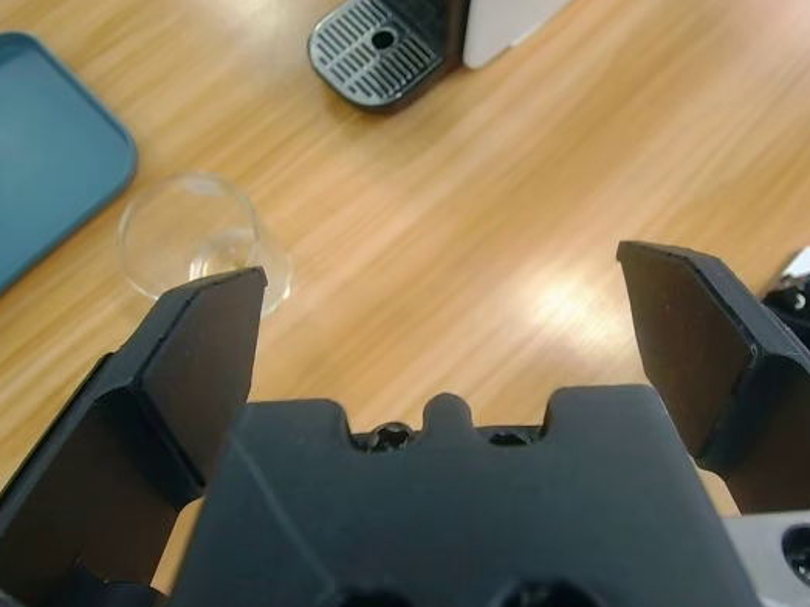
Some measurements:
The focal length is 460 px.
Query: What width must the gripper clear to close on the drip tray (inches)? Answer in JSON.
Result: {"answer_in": 3.2}
